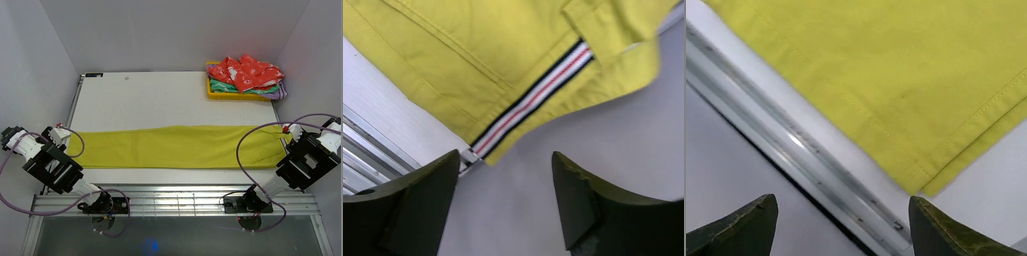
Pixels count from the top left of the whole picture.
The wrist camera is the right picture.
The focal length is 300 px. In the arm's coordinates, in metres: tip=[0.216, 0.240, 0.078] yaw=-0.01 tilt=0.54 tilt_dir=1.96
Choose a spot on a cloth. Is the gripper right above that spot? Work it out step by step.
Cloth: at (919, 60)
Going straight down, the gripper lands at: (866, 160)
Gap right in the picture ≈ 0.031 m
Gap up in the picture ≈ 0.065 m
Picture right, in the arm's axes = (cos(yaw), sin(yaw)) = (cos(-0.01), sin(-0.01)) = (1.000, -0.010)
Picture up, in the arm's axes = (-sin(yaw), cos(yaw)) = (0.010, 1.000)
Move = gap right · picture right + gap up · picture up = 0.031 · (1.000, -0.010) + 0.065 · (0.010, 1.000) = (0.032, 0.065) m
Goal = tip + move = (0.216, 0.240) + (0.032, 0.065) = (0.248, 0.305) m
Distance to move = √(0.032² + 0.065²) = 0.072 m
Lined up (within 0.02 m)? 0.072 ≥ 0.02, so no
